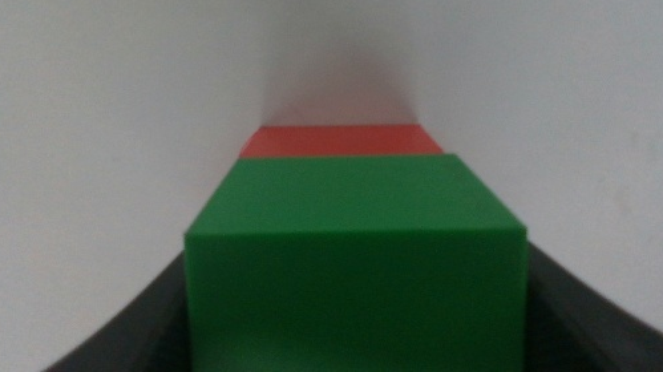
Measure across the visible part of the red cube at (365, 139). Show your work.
Physical size ≈ 5.2 cm
Edges: (247, 141), (432, 139)
Size in the image = sqrt((432 - 247)^2 + (141 - 139)^2) = 185 px
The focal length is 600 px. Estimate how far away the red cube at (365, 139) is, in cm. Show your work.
Distance = focal length * physical size / size in the image = 600 * 5.2 / 185 = 16.9 cm
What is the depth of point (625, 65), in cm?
17.9
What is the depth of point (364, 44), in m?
0.175
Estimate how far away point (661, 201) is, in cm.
18.5
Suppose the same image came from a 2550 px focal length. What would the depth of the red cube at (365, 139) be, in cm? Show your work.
Distance = focal length * physical size / size in the image = 2550 * 5.2 / 185 = 71.7 cm
